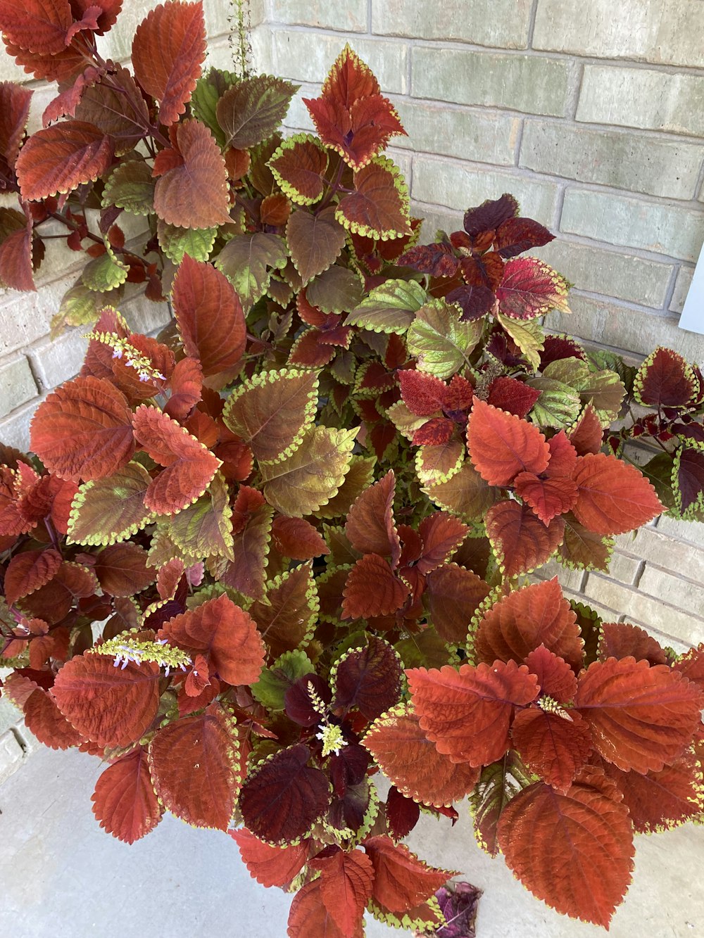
Q: Please report the distance between the lens and the tan brick at [490, 79].
[A] 66.2 cm
[B] 41.9 cm
[C] 104.6 cm
[D] 165.4 cm
A: [C] 104.6 cm
Q: Work out whether the leaf with scalloped edge at [570, 847] or the green leaf at [310, 472] is the more distant one.
[A] the leaf with scalloped edge
[B] the green leaf
A: [B] the green leaf
Q: Say how far the tan brick at [490, 79] is from the leaf with scalloped edge at [570, 847].
[A] 240.5 cm
[B] 83.8 cm
[C] 142.0 cm
A: [B] 83.8 cm
